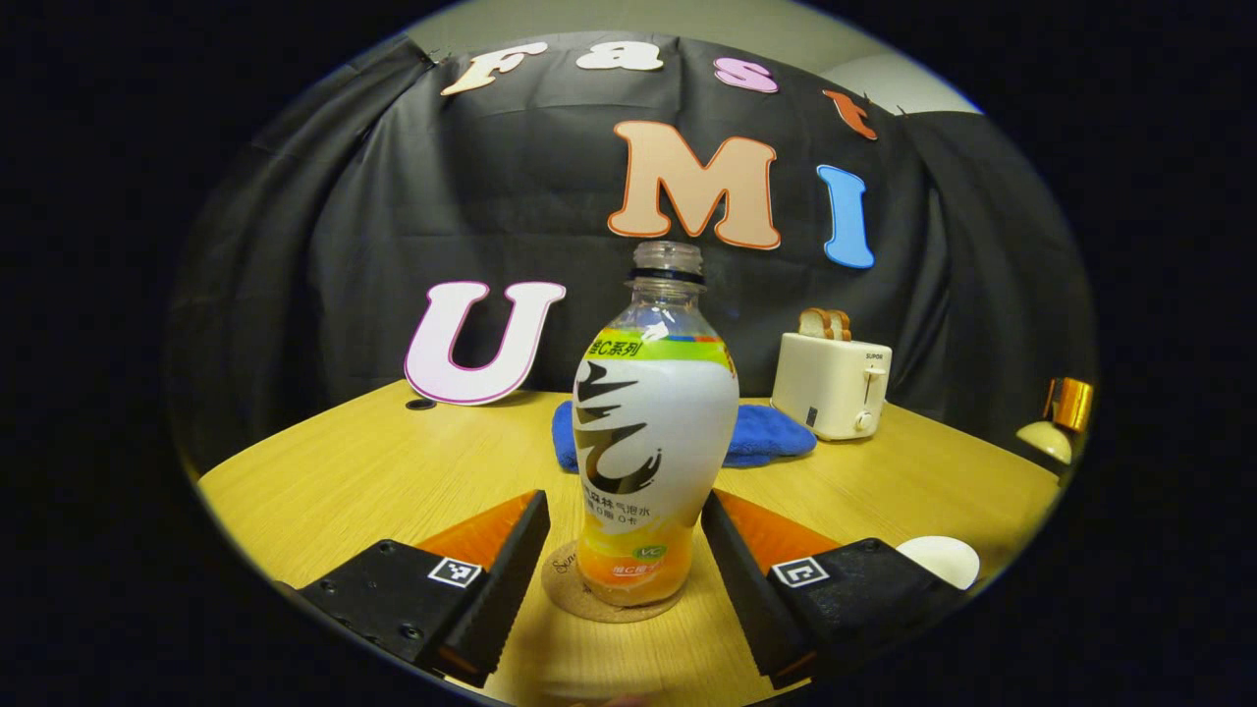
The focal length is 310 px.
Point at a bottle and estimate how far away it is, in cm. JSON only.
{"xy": [656, 432], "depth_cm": 9.0}
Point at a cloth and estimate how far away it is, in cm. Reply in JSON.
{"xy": [761, 437], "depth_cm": 33.7}
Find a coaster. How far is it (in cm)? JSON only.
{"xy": [578, 594], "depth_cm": 13.4}
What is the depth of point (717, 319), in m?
0.613
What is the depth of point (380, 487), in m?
0.202
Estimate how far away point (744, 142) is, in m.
0.521
